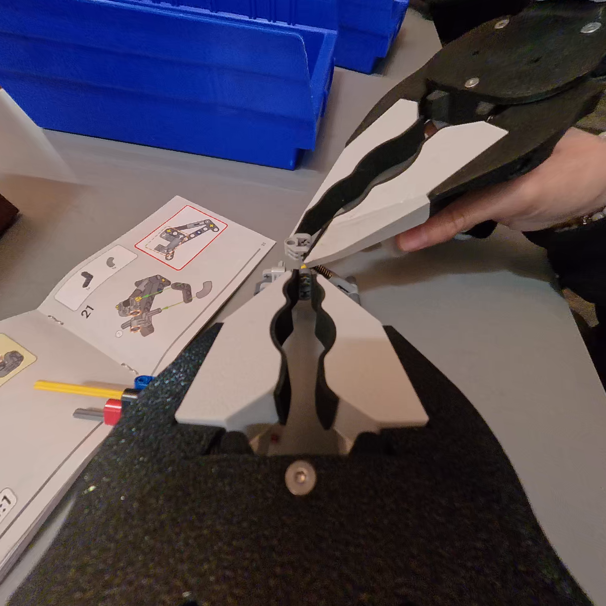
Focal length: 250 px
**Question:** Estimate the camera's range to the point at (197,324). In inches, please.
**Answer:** 6.6 inches.

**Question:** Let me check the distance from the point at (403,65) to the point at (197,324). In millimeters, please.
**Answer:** 586 millimeters.

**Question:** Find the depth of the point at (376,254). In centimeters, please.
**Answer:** 21.4 centimeters.

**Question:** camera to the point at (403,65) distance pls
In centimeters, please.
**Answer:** 45.8 centimeters.

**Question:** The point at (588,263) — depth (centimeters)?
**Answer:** 18.4 centimeters.

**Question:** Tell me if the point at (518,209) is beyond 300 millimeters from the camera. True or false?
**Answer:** False.

